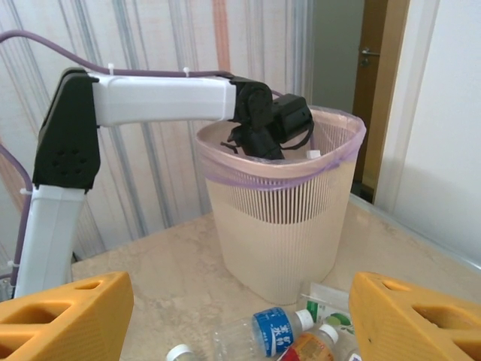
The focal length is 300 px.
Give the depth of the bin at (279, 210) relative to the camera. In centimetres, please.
Looks like 43.1 cm.

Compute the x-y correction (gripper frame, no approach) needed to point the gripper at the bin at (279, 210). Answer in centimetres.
To center the bin at (279, 210) on the tool axis, the gripper moves 5.6 cm right and 16.2 cm down.

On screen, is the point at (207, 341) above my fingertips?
No.

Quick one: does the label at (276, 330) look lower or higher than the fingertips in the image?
The label at (276, 330) is lower in the image.

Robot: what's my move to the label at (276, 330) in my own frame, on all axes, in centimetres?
Looks like 5.3 cm right, 32.9 cm down and 22.4 cm forward.

